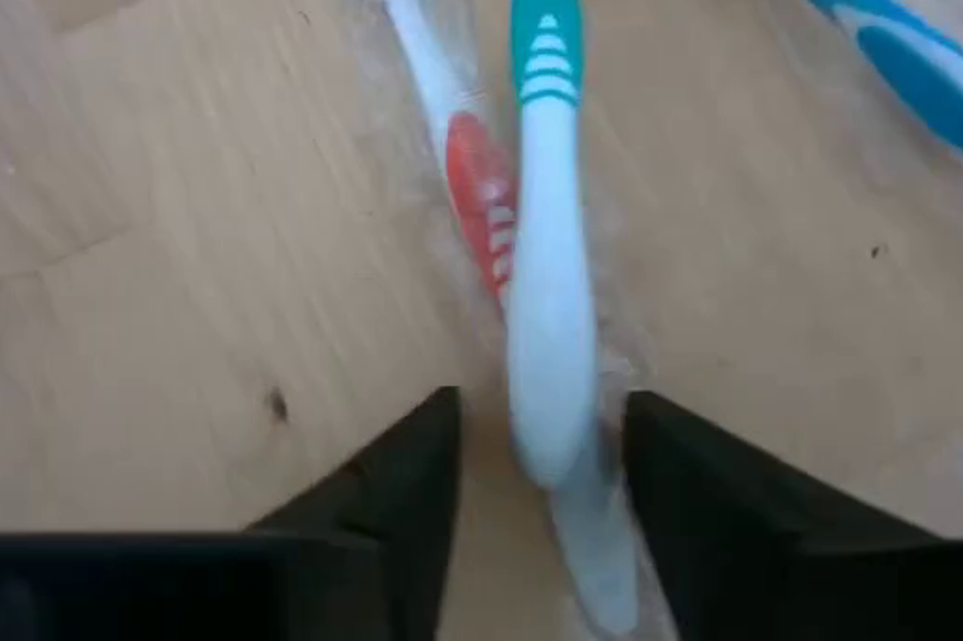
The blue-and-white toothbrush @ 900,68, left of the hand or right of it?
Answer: right
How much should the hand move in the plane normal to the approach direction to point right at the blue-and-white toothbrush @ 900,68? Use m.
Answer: right by 0.07 m and up by 0.06 m
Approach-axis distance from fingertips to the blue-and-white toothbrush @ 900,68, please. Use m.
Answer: 0.03 m
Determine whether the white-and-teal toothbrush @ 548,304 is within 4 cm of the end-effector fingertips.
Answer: yes
